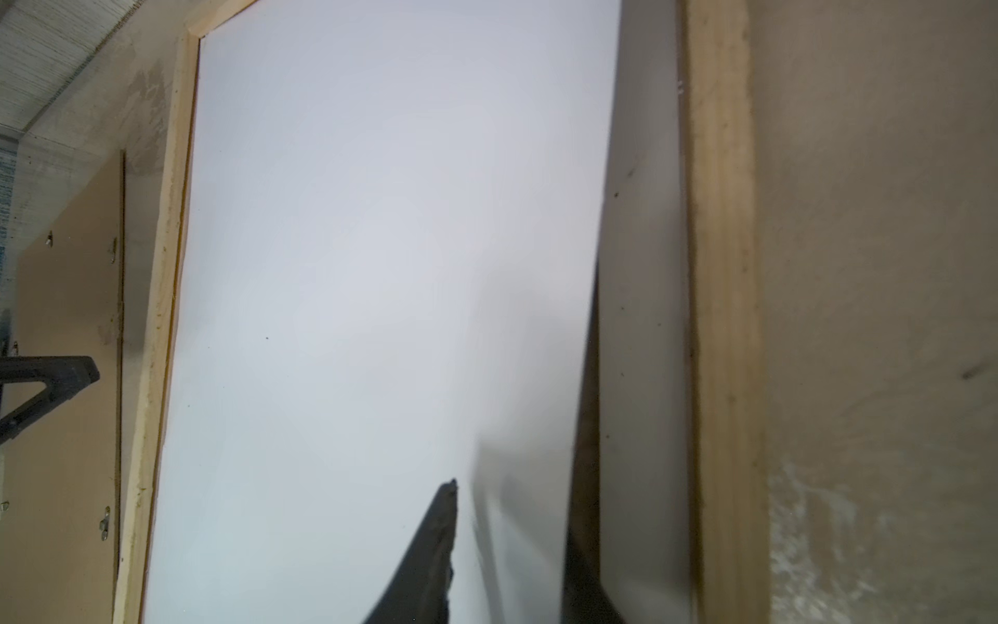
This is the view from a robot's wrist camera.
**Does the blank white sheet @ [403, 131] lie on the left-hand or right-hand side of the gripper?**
Left

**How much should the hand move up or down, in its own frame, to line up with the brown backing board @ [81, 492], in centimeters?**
Down: 18.4 centimeters

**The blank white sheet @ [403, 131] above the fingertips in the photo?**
Yes

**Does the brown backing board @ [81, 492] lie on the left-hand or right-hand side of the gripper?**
Left

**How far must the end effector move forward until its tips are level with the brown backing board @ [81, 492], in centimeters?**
14.7 centimeters

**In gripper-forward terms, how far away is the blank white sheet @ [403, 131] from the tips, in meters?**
0.098 meters

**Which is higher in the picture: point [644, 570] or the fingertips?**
The fingertips

